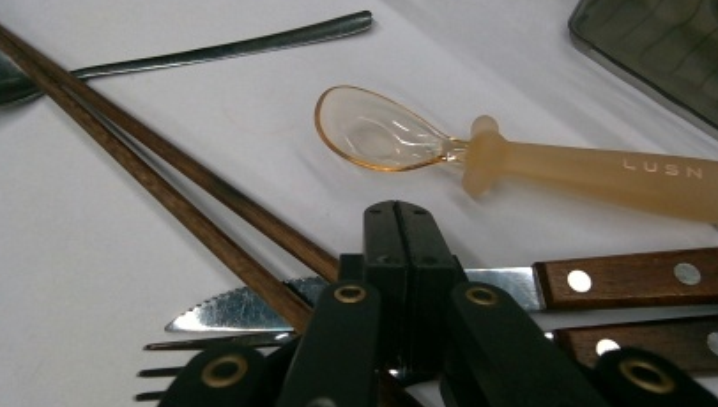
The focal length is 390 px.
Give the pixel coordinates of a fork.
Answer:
(239, 340)

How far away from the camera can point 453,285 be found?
2.81 inches

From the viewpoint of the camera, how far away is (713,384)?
9.7 centimetres

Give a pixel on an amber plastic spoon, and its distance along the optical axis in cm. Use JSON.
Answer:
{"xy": [511, 158], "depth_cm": 11.8}

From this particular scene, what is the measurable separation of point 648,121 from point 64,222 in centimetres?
20.2

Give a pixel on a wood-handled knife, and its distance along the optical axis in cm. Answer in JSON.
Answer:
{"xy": [633, 284], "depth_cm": 10.1}

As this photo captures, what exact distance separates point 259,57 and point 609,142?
13.3 centimetres

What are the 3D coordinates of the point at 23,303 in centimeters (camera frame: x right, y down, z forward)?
(-10.4, 3.1, 11.8)

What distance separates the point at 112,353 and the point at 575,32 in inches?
7.45

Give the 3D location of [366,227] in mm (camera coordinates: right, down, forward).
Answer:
(2, 5, 88)

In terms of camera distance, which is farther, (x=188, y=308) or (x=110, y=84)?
(x=110, y=84)

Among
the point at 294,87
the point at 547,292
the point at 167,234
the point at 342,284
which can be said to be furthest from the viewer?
the point at 294,87

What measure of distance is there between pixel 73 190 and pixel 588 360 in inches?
6.63

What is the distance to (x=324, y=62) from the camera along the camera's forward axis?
0.151 meters

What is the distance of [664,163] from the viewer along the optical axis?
10.9 centimetres

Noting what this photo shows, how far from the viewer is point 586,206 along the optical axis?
12.0 centimetres

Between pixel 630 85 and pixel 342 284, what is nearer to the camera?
pixel 342 284

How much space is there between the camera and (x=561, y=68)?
14.3 centimetres

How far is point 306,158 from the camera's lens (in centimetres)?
13.3

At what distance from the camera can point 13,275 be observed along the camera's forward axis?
4.81 inches
